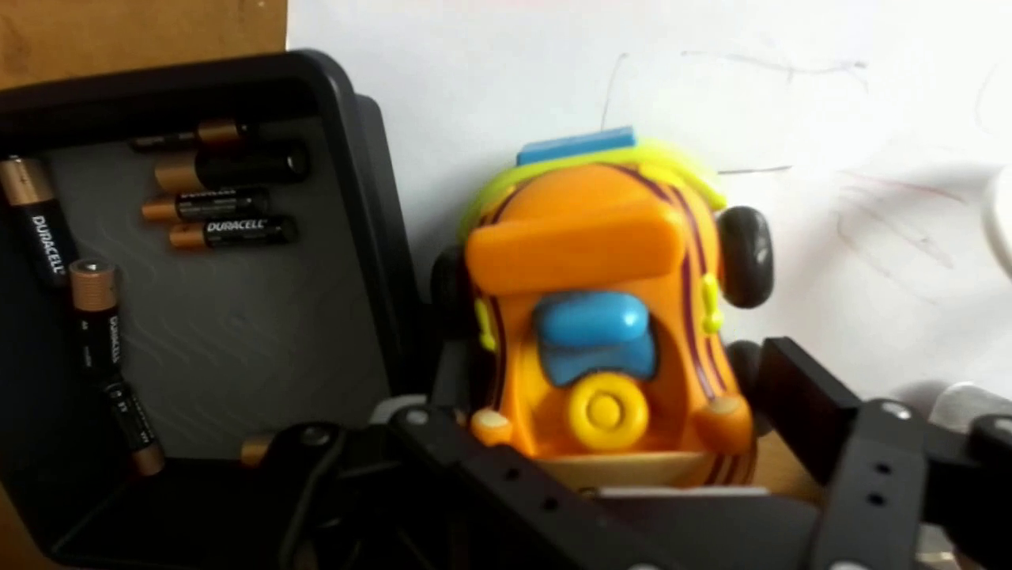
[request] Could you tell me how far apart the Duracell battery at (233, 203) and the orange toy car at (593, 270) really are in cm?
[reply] About 13.4 cm.
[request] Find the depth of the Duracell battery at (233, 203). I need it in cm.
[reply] About 19.8 cm.
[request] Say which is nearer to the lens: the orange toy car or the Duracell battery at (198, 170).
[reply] The orange toy car.
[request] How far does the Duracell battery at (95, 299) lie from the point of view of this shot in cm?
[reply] About 22.2 cm.
